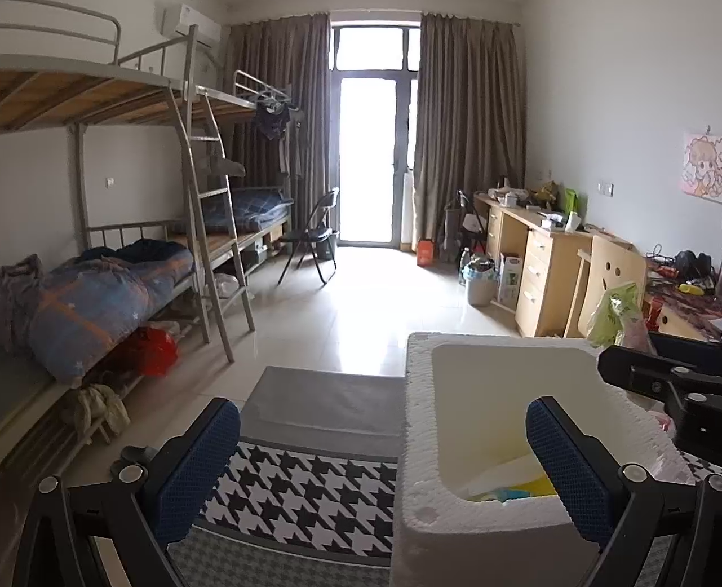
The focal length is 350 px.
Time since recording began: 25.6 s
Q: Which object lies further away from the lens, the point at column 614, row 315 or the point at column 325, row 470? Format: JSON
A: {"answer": "point at column 325, row 470"}
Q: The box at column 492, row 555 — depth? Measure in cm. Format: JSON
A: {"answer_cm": 12.2}
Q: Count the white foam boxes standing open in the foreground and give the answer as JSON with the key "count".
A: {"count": 1}
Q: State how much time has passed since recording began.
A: 25.6 seconds
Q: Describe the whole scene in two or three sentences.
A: This is a dorm-style room with metal bunk beds along the left wall and wooden desks covered in clutter along the right. A bright glass door framed by long curtains stands at the far end, with a dark folding chair on the shiny tiled floor. In the foreground, a white foam box sits beside a patterned mat, with gripper fingers at the lower edge of the view.
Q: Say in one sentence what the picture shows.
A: The picture shows a lived-in dorm room with bunk beds, desks and a bright glass door, seen from behind a gripper near an open white foam box.
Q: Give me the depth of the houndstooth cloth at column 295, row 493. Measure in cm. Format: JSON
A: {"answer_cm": 30.0}
